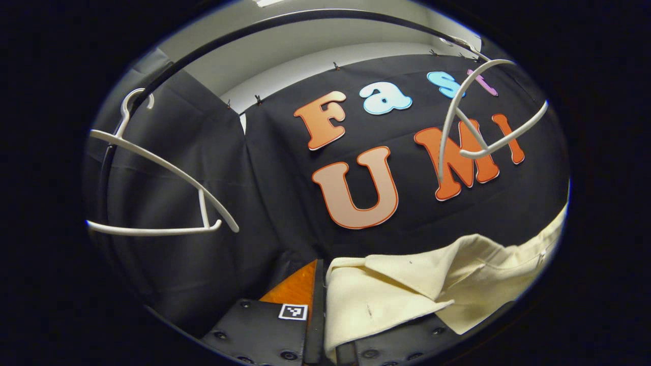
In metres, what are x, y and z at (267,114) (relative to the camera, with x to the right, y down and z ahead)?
(-0.357, -0.497, 0.878)

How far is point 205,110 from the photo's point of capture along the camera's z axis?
1.837 feet

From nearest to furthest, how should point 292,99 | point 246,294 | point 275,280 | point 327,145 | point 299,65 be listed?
1. point 246,294
2. point 275,280
3. point 327,145
4. point 292,99
5. point 299,65

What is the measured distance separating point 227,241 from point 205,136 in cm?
51.6

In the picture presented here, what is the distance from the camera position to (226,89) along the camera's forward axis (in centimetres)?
123.7

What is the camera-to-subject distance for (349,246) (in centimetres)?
58.6

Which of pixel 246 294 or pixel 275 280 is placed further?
pixel 275 280

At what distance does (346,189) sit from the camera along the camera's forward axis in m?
0.61

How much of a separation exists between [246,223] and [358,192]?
45.4cm

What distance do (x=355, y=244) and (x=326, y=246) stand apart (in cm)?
12.3

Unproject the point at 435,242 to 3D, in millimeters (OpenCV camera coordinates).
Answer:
(404, 239, 461)

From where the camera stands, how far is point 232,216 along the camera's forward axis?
540 mm

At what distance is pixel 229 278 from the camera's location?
384 mm

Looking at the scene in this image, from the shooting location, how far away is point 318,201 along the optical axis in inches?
25.91

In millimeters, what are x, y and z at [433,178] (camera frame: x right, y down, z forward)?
(389, -27, 489)

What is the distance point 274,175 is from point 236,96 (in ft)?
3.91

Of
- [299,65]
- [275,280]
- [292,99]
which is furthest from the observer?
[299,65]

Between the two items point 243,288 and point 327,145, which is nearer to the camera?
point 243,288

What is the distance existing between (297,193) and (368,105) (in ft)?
1.83

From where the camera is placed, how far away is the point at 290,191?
71.3 cm

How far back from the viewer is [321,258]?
2.052ft

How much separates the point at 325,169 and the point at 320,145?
12.4 cm

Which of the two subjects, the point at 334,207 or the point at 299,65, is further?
the point at 299,65
